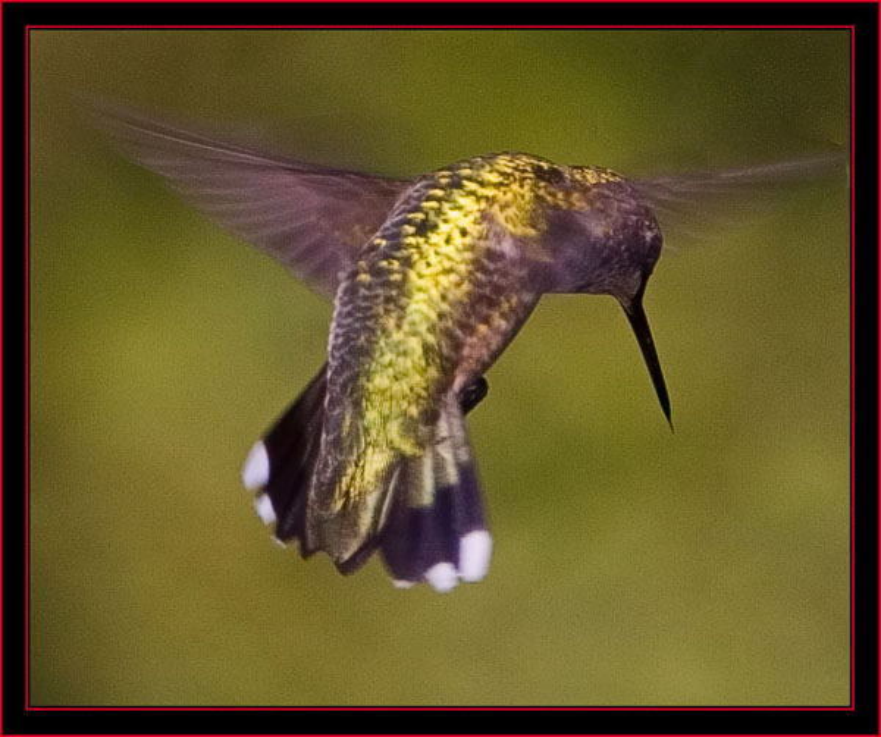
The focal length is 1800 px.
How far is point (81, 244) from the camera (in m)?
0.294
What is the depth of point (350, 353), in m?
0.204
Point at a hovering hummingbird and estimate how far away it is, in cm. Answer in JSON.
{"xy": [422, 317], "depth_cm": 20.1}
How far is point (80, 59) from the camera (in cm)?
28.6
